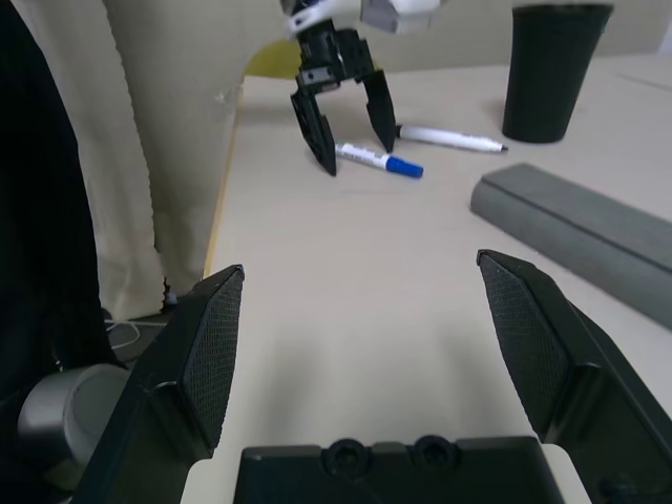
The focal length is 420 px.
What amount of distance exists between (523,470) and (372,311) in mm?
159

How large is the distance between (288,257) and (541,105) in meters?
0.291

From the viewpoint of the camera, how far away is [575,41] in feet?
1.113

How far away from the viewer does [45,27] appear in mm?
703

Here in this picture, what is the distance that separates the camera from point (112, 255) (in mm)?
1035

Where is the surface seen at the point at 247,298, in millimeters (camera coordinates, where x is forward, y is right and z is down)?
(225, -46, 26)

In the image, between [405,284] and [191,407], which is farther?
[405,284]

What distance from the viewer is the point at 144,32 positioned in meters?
0.839

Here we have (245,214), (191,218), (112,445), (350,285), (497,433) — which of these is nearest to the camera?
(112,445)

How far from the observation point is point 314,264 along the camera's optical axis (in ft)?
0.829

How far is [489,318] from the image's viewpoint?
21.8cm

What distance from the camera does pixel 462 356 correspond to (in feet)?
0.644

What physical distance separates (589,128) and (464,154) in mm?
160

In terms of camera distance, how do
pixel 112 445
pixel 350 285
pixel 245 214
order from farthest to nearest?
1. pixel 245 214
2. pixel 350 285
3. pixel 112 445

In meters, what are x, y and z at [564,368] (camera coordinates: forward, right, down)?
(0.080, 0.046, 0.023)

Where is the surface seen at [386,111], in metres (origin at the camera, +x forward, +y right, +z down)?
(0.390, 0.053, -0.133)

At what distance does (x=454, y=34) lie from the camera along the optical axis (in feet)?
3.040

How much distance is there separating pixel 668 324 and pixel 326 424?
186mm

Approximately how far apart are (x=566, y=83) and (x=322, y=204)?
25.1 cm

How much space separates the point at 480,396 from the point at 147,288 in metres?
1.115

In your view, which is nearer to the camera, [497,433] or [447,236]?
[497,433]

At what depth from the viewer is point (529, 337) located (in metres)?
0.096

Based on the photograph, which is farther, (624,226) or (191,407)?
(624,226)
